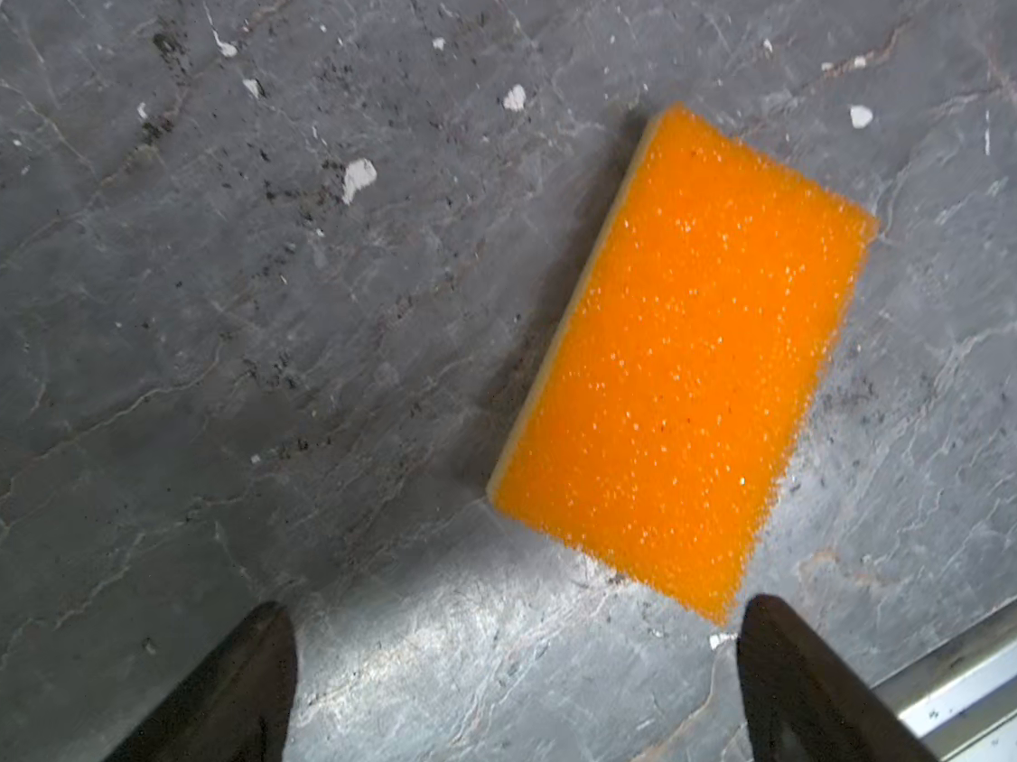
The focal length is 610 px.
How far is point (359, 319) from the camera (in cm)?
17.4
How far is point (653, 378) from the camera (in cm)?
16.2
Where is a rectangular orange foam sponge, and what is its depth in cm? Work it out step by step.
Pixel: (675, 386)
Opposite edges: (602, 561), (780, 164)
Apparent size = sqrt((780 - 602)**2 + (561 - 164)**2) = 435 px
Physical size ~ 11.1 cm
Depth = focal length * physical size / apparent size = 610 * 11.1 / 435 = 15.6 cm
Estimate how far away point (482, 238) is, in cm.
18.0
